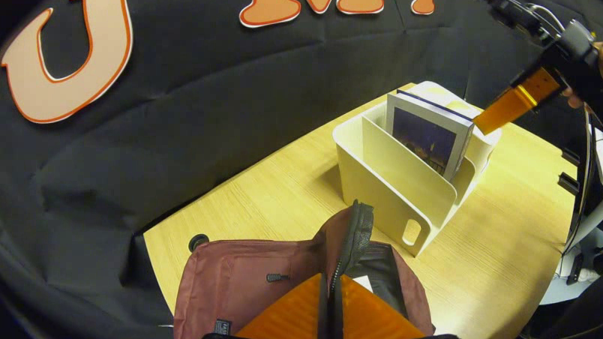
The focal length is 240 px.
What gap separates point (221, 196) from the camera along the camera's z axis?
1.929ft

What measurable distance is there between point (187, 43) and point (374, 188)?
0.42 m

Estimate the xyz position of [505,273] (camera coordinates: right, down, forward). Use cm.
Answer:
(40.7, 23.5, 30.8)

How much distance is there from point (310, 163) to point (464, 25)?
1.03 meters

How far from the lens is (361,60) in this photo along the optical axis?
0.57 meters

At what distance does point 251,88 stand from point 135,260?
0.55 metres

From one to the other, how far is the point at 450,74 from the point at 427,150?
92.0 cm

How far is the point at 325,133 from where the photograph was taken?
705 mm

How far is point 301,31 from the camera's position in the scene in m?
0.41

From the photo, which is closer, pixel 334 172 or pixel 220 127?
pixel 220 127

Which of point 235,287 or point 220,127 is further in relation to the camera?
point 220,127

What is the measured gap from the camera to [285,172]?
2.014 ft

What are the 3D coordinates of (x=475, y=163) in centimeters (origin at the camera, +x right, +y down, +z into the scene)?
(38.9, -2.2, 43.6)

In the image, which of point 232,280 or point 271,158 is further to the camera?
point 271,158

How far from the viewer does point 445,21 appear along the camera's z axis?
2.082 feet

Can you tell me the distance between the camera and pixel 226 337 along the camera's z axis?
6.5cm

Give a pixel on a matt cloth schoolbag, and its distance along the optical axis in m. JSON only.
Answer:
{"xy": [234, 279], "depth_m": 0.327}

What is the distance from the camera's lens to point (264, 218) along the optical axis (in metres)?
0.53
